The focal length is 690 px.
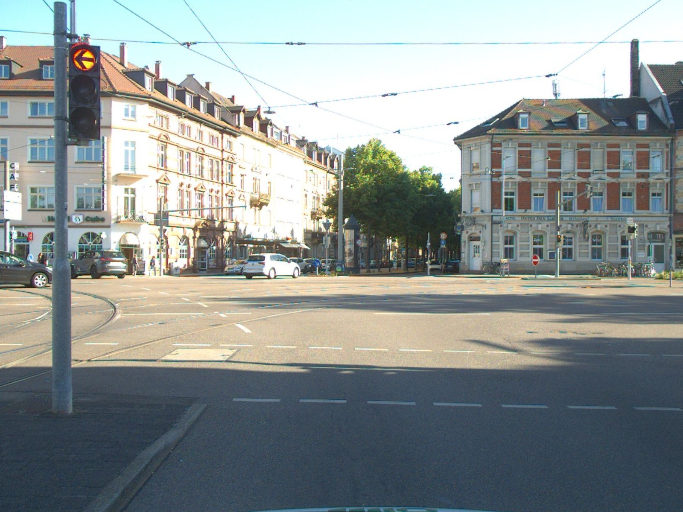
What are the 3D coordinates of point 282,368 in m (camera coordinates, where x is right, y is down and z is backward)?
(-0.75, 1.37, -8.79)

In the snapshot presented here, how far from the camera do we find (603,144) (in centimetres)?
5797

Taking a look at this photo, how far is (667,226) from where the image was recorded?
57890 millimetres

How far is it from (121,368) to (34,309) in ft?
34.2

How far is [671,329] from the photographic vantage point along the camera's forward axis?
14122mm

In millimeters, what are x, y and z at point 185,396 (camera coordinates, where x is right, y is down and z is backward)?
(-1605, 1373, -7097)

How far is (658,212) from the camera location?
57.8 metres

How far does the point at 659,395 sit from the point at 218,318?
9.63 m

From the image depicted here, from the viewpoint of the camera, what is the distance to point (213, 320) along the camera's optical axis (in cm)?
1444

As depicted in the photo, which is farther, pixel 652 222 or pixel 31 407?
pixel 652 222

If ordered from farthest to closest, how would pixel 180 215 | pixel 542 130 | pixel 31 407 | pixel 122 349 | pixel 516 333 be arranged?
1. pixel 180 215
2. pixel 542 130
3. pixel 516 333
4. pixel 122 349
5. pixel 31 407

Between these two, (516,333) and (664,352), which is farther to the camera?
(516,333)

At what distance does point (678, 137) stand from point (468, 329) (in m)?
52.6

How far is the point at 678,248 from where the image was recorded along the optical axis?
2301 inches

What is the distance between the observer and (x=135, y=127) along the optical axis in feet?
191

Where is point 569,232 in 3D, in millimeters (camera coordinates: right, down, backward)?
(19296, -1922, -58096)

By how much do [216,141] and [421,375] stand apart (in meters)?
66.5

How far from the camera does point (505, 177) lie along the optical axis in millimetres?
57463

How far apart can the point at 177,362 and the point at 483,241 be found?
2001 inches

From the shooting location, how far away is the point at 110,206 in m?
57.3

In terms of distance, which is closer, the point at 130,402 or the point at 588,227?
the point at 130,402

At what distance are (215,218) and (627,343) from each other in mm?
62886

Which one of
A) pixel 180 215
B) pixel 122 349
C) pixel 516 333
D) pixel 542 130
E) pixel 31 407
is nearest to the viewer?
pixel 31 407
